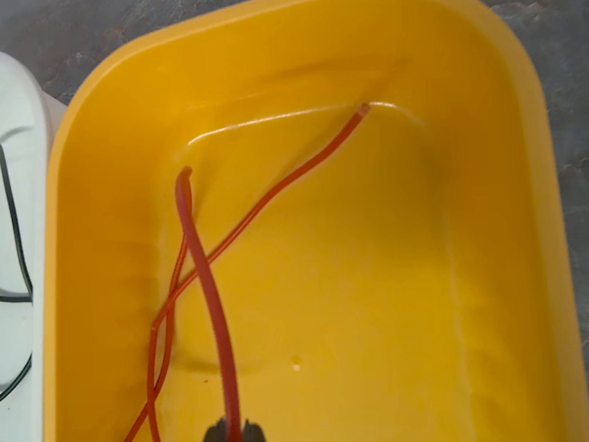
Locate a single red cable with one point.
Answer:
(211, 299)

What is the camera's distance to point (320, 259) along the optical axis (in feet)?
0.594

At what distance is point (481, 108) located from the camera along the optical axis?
0.132 m

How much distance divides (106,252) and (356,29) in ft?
0.420

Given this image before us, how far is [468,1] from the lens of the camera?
11.7 cm

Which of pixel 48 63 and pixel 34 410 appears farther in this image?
pixel 48 63

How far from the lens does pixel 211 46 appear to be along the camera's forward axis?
5.57 inches

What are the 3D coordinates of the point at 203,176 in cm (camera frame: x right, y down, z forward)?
(-4.6, -2.1, 19.4)

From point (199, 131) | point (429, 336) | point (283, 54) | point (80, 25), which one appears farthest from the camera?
point (80, 25)

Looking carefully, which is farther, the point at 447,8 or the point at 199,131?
the point at 199,131

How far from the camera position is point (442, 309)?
170 millimetres

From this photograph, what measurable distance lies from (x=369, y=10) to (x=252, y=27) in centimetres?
3.7

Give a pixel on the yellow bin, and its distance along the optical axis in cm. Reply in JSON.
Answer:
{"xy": [540, 190], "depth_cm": 10.9}

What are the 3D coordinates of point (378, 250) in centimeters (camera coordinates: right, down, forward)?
(3.4, 1.2, 17.6)

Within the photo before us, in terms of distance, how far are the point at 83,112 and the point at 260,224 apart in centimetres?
8.9

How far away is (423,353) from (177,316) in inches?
4.39

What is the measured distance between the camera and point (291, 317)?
0.595ft

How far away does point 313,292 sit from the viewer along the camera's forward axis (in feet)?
0.593

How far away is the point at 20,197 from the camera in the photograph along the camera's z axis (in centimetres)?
22.1
